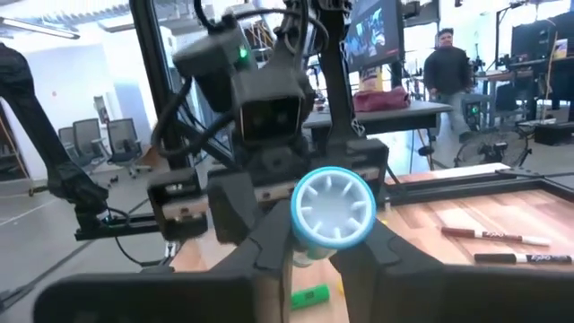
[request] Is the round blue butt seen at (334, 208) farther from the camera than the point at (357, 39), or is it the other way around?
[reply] point at (357, 39)
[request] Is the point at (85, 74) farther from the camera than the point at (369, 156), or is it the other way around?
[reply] point at (85, 74)
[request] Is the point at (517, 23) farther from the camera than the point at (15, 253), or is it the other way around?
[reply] point at (517, 23)
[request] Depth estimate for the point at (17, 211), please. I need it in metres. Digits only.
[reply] 3.95
